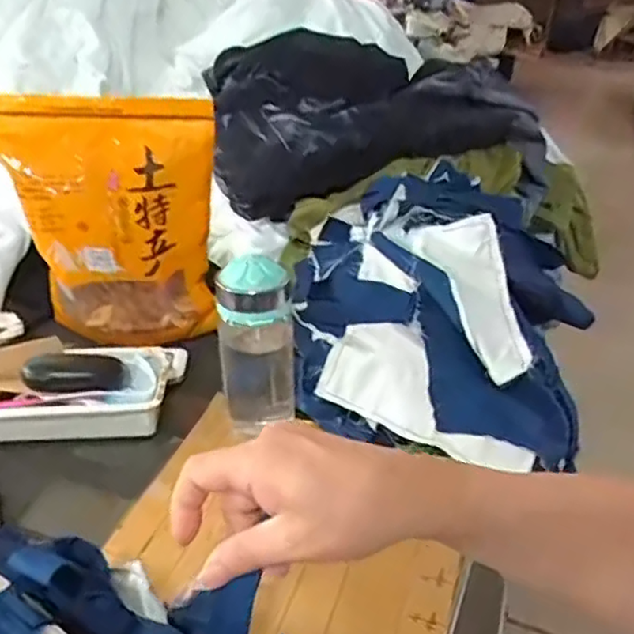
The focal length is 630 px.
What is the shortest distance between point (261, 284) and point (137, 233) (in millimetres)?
180

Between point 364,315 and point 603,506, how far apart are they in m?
0.304

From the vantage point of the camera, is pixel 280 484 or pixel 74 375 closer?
pixel 280 484

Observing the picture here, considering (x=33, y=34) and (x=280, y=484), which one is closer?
(x=280, y=484)

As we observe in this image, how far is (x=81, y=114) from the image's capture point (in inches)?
23.11

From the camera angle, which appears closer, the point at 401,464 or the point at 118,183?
the point at 401,464

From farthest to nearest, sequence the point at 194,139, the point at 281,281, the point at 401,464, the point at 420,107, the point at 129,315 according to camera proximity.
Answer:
the point at 420,107 > the point at 129,315 > the point at 194,139 > the point at 281,281 > the point at 401,464

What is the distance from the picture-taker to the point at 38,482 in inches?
22.01

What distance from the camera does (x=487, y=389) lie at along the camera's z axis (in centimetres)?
56.7

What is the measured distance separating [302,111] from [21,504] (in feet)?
1.994

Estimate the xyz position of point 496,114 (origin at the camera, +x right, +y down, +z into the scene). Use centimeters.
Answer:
(27.8, -31.5, 98.3)

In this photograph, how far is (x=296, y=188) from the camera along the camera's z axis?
88.3 centimetres

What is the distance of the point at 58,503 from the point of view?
21.52 inches

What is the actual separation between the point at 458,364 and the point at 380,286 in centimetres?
11.2

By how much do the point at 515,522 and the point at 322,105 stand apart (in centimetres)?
67.8

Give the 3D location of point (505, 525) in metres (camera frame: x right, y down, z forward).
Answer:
(0.094, 0.104, 0.315)

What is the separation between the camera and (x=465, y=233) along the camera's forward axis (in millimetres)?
632

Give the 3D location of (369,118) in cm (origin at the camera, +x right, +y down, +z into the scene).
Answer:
(7.0, -26.4, 84.3)

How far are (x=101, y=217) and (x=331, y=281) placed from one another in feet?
0.782

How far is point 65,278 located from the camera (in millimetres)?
667

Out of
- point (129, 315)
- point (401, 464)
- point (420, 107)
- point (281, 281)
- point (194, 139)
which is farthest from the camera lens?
point (420, 107)

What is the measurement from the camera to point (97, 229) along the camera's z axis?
635 millimetres

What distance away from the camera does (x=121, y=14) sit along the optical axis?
3.366ft
